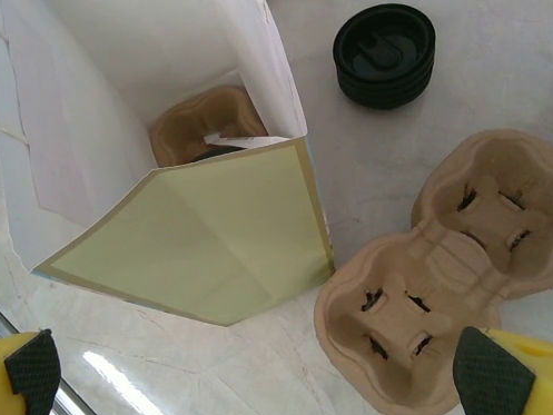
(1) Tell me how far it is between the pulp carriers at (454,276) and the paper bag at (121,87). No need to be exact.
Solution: I'd say 30 cm.
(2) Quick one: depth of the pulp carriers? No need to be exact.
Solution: Roughly 29 cm.
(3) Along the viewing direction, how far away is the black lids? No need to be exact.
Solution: About 41 cm from the camera.
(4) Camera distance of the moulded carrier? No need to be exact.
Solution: Roughly 45 cm.
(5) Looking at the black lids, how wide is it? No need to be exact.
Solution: 9 cm wide.
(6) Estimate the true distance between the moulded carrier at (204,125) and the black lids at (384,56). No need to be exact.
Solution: I'd say 19 cm.
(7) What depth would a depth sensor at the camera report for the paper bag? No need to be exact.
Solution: About 38 cm from the camera.
